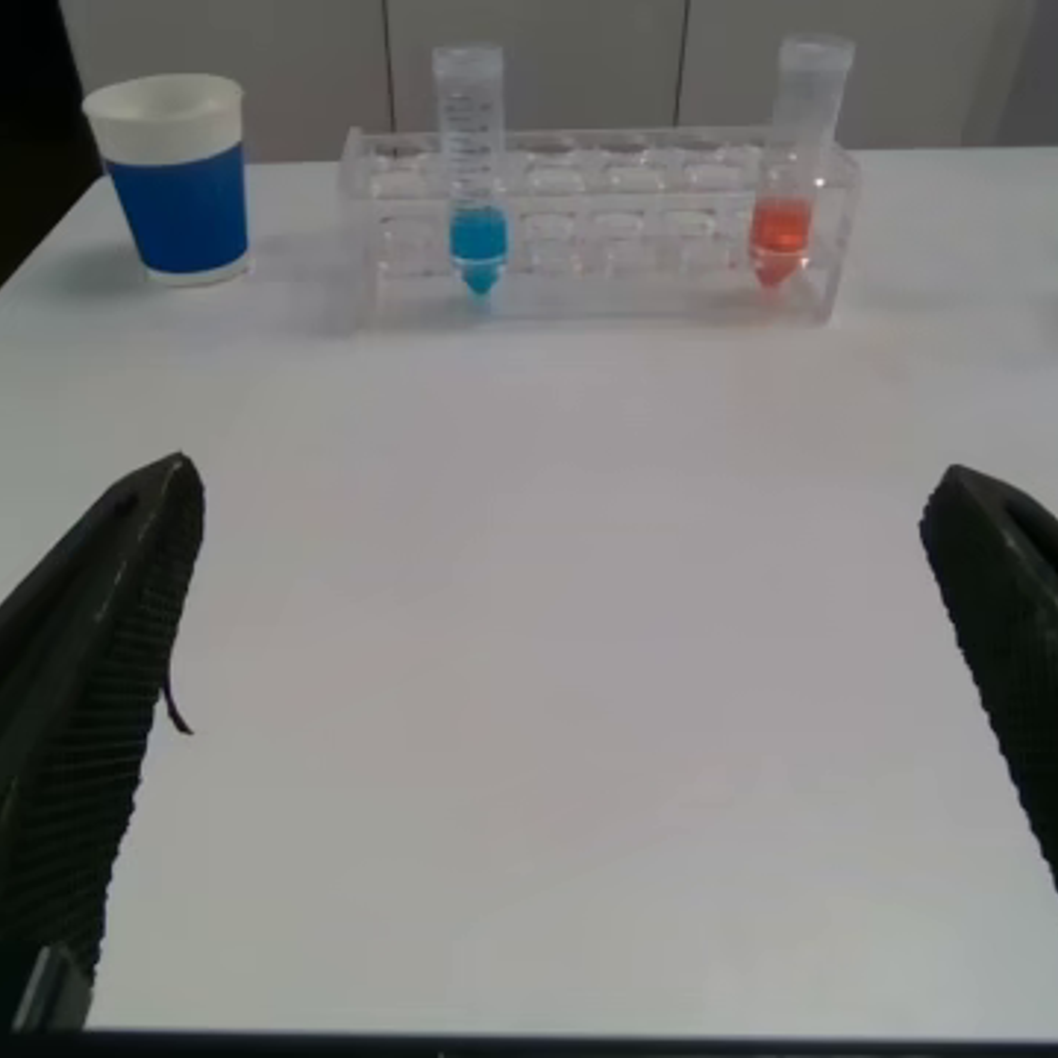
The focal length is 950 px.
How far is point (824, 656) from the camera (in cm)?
30.1
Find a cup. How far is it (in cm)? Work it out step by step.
Pixel: (192, 151)
Edge pixels: (162, 77), (167, 283)
Apparent span = √((167 − 162)² + (283 − 77)²) = 206 px
Real span ≈ 10.6 cm
Distance = focal length × real span / apparent span = 950 × 10.6 / 206 = 48.9 cm
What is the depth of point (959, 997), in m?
0.220
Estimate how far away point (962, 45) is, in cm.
102.6
